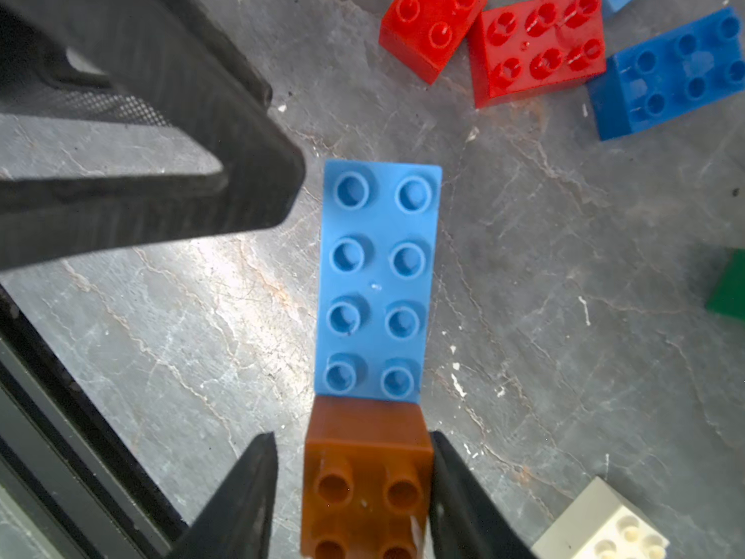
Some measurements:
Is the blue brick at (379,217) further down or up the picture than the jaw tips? up
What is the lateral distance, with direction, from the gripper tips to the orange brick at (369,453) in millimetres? 4 mm right
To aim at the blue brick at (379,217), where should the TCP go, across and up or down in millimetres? 7 mm right, then 57 mm up
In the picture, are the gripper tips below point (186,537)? no
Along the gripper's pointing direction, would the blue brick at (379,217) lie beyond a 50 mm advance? no
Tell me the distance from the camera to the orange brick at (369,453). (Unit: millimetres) 79 mm
